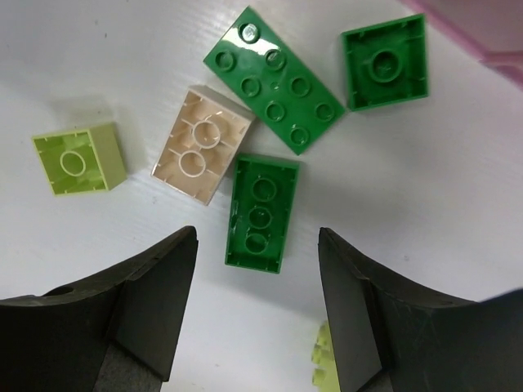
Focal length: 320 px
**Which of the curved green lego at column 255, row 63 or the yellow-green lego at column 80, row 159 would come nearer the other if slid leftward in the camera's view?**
the curved green lego

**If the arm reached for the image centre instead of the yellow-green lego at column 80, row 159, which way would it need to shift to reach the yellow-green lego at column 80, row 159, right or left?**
left

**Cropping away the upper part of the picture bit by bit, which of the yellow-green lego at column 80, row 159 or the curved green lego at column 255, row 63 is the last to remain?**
the yellow-green lego

